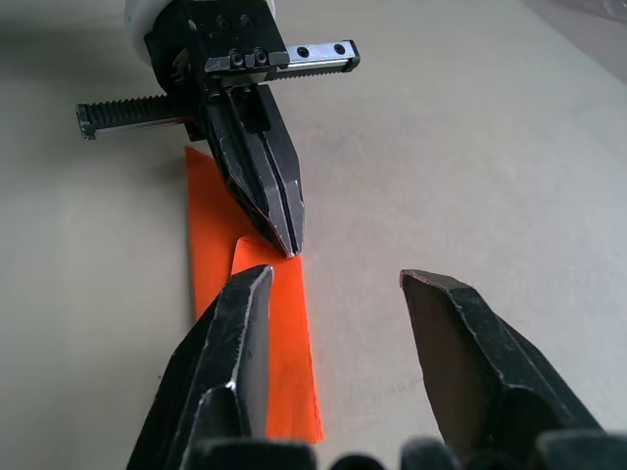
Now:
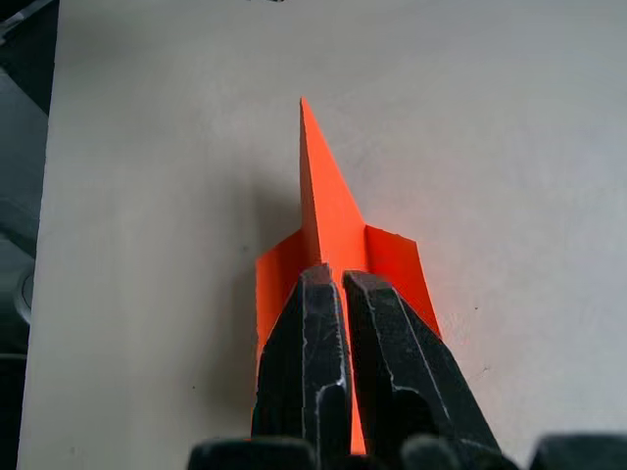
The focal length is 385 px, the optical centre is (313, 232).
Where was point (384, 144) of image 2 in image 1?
[336, 135]
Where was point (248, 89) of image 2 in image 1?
hidden
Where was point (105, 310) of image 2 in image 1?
out of view
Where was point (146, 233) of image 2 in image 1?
[45, 226]
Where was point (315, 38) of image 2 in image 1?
hidden
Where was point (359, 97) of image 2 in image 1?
[305, 90]
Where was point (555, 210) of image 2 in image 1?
[512, 200]
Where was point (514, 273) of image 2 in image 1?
[483, 261]
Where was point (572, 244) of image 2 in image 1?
[532, 232]
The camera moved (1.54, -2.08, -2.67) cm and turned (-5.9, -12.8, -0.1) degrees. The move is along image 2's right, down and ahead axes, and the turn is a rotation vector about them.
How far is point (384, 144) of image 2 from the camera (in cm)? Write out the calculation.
Same point in image 1: (336, 135)
Lens distortion: small
Without the rotation = (336, 135) rotated by (5.9, 12.8, 0.1) degrees = (428, 87)
Parallax in y = 87 - 144 = -57 px
Pixels from centre = 87 - 232 = -145 px
Depth = (focal length × move down - pixels from centre × move ahead) / parallax = (385 × (-2.08) - (-145) × (-2.67)) / (-57) = (-800.8 - 387.15) / (-57) = -1187.95 / (-57) = 20.8 cm
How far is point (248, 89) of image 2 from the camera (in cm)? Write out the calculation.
Same point in image 1: hidden, so can't triangulate
Depth ≈ 24.9 cm
